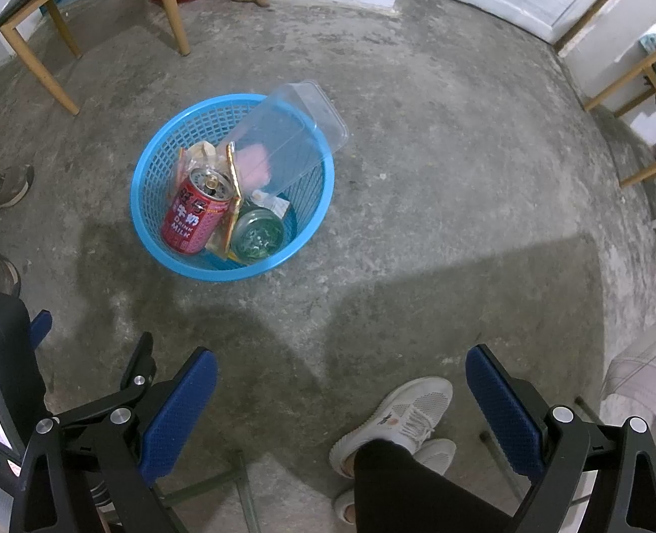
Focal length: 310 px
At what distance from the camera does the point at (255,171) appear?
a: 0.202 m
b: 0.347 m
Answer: b
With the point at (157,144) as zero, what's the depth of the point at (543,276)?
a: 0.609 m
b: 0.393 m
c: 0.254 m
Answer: c
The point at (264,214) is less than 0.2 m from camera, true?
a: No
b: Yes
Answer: a
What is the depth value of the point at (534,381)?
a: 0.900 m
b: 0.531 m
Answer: b
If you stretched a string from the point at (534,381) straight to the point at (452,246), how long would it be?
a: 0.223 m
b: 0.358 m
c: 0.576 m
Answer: b
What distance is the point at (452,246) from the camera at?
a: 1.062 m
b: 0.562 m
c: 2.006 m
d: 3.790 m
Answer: b
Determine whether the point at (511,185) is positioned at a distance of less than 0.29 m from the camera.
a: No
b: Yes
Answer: a
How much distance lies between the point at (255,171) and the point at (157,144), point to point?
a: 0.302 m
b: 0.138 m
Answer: b
